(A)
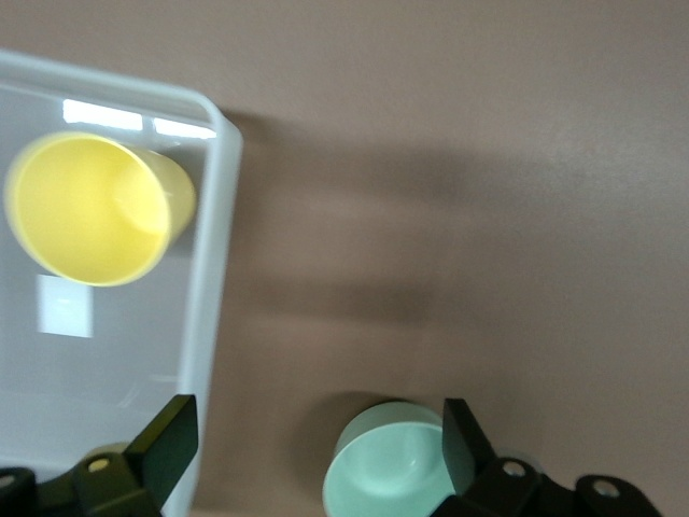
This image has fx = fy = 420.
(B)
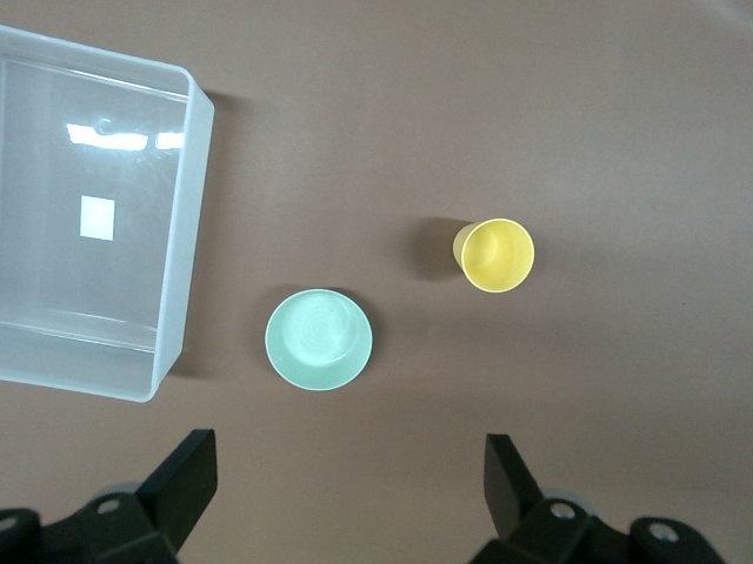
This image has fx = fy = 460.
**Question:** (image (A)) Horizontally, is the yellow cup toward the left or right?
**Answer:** Left.

